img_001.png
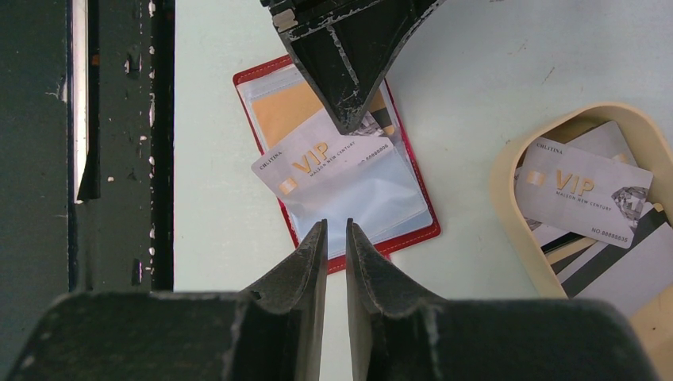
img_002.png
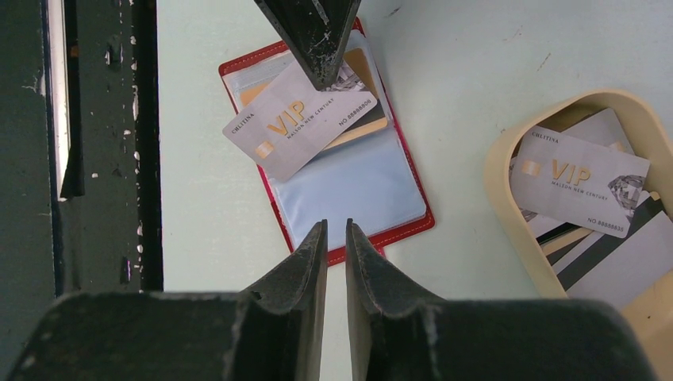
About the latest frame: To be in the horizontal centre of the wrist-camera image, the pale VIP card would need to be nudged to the left.
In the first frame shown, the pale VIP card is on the right.
